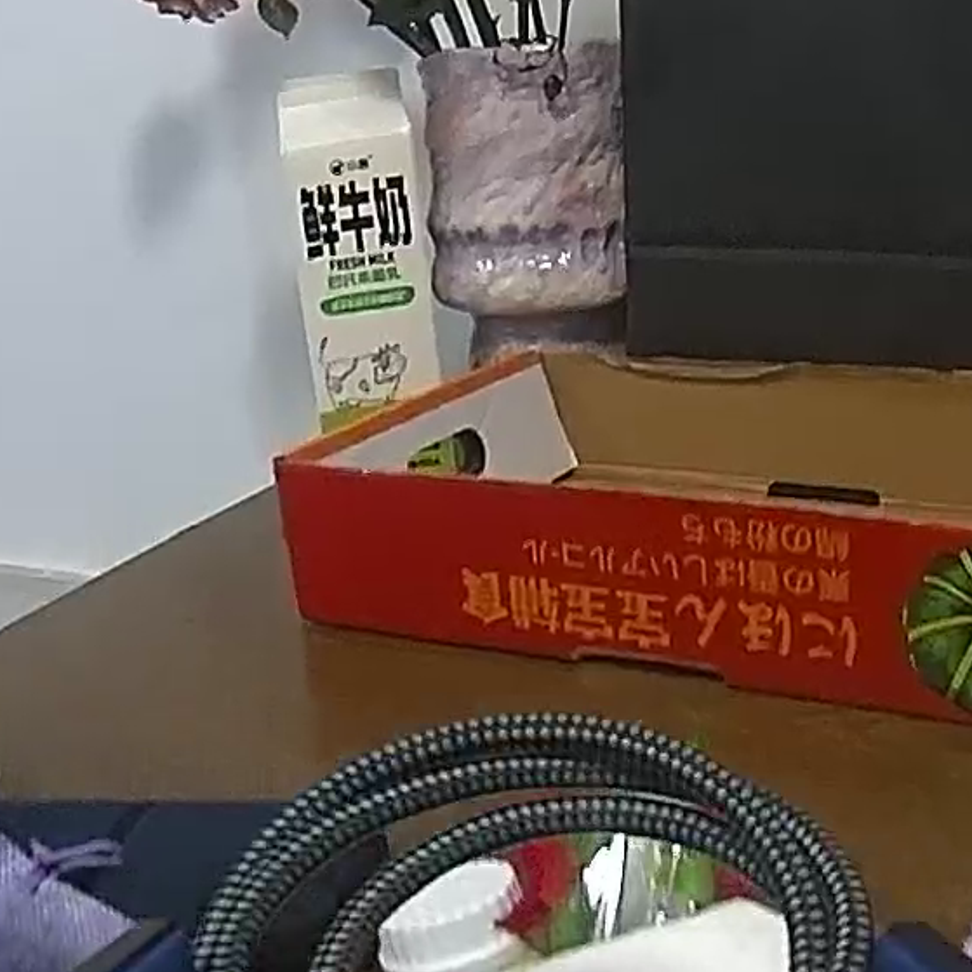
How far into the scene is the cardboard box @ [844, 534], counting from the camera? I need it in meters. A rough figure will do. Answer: Roughly 0.41 m from the viewpoint.
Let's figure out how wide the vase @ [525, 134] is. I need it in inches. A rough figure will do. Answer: I'd estimate 4 in.
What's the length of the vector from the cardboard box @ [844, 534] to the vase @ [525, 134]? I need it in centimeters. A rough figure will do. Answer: It comes to 35 cm.
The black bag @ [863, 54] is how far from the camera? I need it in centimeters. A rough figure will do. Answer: Roughly 57 cm.
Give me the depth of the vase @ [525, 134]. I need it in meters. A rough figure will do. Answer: 0.65 m.
